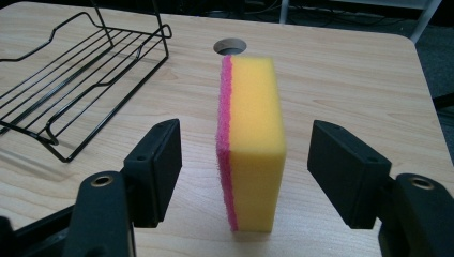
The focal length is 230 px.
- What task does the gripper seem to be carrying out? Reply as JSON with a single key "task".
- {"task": "grasping the sponge"}
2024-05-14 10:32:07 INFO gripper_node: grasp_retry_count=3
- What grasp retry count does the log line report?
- The log line reports a grasp retry count of 3.
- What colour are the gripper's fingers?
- The gripper's fingers are black.
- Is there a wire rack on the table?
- Yes, there is a wire rack on the table.
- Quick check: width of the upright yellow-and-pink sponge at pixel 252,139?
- Looks like 0.029 meters.
